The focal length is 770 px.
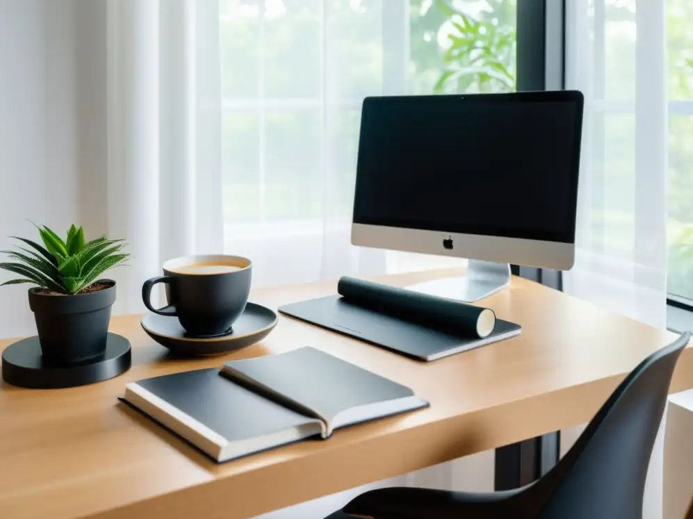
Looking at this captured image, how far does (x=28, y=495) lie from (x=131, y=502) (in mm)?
101

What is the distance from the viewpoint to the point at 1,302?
5.59ft

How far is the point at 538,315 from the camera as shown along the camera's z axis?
138 cm

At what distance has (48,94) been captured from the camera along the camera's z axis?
1.68m

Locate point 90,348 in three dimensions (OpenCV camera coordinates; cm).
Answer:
(-34, 12, 103)

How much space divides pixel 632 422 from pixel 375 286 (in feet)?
2.04

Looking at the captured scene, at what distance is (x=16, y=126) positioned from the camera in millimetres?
1662

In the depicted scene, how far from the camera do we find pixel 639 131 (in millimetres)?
1613

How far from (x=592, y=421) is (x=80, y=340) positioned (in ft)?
2.12

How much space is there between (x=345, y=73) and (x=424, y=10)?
33 cm

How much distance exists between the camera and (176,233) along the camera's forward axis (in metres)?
1.76

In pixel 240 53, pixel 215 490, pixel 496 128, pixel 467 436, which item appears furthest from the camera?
pixel 240 53

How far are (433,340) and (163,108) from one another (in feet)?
2.91

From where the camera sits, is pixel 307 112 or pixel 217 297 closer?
pixel 217 297

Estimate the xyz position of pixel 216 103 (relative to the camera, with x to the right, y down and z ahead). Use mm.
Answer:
(-300, -361, 1781)

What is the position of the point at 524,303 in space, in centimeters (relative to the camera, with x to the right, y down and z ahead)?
(34, 8, 147)

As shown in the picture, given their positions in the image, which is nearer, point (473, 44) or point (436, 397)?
point (436, 397)

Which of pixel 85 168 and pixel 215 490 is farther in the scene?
pixel 85 168

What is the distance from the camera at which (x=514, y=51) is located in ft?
7.06

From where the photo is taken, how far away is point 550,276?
1.99m

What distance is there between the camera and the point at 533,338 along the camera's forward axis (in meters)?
1.24

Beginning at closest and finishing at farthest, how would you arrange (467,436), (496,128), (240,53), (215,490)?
(215,490), (467,436), (496,128), (240,53)

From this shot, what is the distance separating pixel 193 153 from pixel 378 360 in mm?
837
